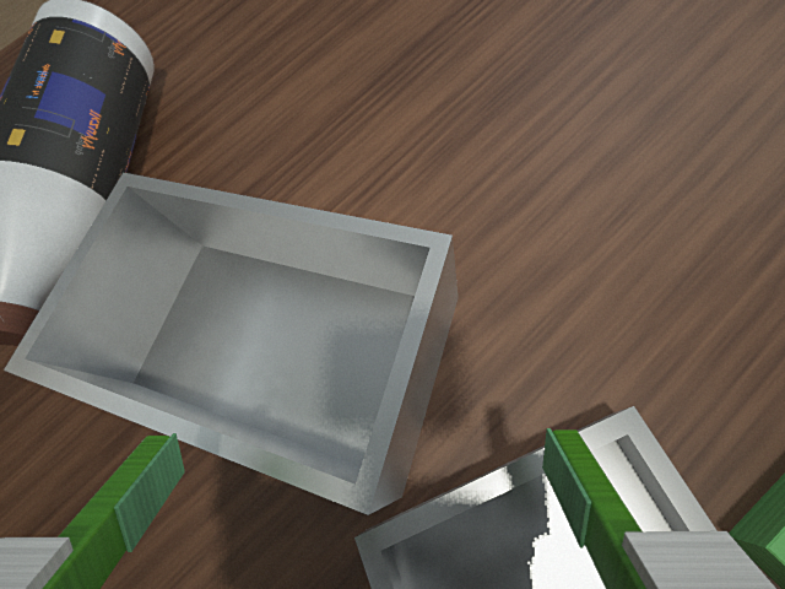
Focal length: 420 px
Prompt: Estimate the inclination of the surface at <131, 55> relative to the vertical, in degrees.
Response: 5 degrees

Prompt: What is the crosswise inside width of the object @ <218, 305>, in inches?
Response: 3.0 inches

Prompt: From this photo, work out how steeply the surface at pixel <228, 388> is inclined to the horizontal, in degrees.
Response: 0 degrees

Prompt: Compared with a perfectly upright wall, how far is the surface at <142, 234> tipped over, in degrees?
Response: 0 degrees

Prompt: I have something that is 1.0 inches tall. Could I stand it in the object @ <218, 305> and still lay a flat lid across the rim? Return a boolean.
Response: True

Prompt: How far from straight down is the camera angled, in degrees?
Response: 24 degrees

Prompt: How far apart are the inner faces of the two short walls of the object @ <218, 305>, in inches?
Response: 5.1 inches

